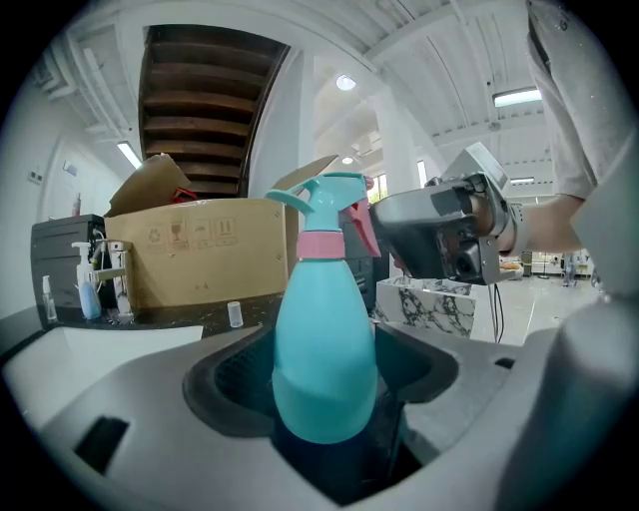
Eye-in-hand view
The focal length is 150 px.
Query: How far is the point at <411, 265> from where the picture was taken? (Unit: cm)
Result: Around 16.4 centimeters.
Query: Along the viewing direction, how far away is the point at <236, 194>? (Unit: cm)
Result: Around 181.0 centimeters.
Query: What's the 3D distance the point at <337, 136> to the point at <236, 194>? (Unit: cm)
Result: Around 174.9 centimeters.
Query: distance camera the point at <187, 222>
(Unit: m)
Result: Around 0.285 meters.
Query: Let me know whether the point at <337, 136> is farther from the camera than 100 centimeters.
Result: Yes.
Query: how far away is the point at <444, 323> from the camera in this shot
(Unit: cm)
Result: Around 45.2 centimeters.
